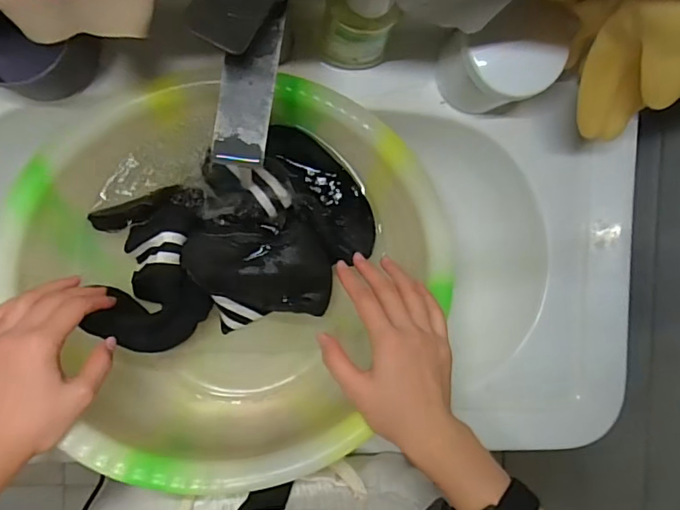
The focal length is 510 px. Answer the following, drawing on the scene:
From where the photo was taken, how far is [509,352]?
22.56 inches

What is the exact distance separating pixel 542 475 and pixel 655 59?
99.1cm

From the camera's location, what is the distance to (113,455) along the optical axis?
1.256 ft

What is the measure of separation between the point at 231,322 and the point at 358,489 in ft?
0.722

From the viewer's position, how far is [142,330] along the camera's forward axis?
1.507ft

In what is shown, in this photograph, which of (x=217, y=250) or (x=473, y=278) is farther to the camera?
(x=473, y=278)

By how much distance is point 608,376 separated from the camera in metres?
0.559

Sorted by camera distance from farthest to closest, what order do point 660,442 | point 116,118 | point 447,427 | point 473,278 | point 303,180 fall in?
1. point 660,442
2. point 473,278
3. point 303,180
4. point 116,118
5. point 447,427

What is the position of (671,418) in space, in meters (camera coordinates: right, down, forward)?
(0.551, 0.271, 0.837)

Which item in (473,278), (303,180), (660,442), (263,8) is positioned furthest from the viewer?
(660,442)

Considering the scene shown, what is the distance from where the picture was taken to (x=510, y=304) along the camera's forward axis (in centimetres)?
58.5

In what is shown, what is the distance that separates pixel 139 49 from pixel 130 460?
0.375m

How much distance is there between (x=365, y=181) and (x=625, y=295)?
312 millimetres

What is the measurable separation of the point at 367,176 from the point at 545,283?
237mm

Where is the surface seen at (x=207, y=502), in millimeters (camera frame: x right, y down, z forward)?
(-103, 193, 397)

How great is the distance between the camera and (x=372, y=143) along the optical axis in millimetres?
514

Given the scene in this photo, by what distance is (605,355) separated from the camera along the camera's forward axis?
1.846ft

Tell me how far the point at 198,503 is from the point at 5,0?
0.366 m

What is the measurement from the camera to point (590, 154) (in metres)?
0.557

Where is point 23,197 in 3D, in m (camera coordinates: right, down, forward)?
(-0.272, -0.049, 0.443)

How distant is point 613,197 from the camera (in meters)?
0.558

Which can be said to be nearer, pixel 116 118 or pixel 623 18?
pixel 623 18

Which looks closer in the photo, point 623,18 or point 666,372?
point 623,18
